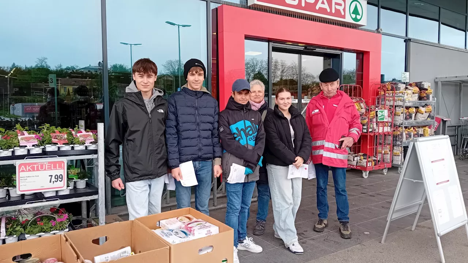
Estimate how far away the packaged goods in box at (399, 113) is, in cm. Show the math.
Opposite edges: (399, 106), (399, 120)
True size ≈ 29.5 cm
Apparent size = 120 − 106 = 14 px
Focal length ≈ 340 px
Depth = focal length × true size / apparent size = 340 × 29.5 / 14 = 716.4 cm
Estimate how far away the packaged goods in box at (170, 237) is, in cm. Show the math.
Opposite edges: (152, 230), (193, 237)
True size ≈ 19.3 cm
Apparent size = √((193 − 152)² + (237 − 230)²) = 42 px
Depth = focal length × true size / apparent size = 340 × 19.3 / 42 = 156.2 cm
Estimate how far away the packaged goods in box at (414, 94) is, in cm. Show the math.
Opposite edges: (413, 86), (413, 100)
True size ≈ 31.3 cm
Apparent size = 100 − 86 = 14 px
Depth = focal length × true size / apparent size = 340 × 31.3 / 14 = 760.1 cm
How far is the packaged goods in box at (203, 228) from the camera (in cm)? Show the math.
Opposite edges: (182, 227), (219, 232)
True size ≈ 17.5 cm
Apparent size = √((219 − 182)² + (232 − 227)²) = 37 px
Depth = focal length × true size / apparent size = 340 × 17.5 / 37 = 160.8 cm
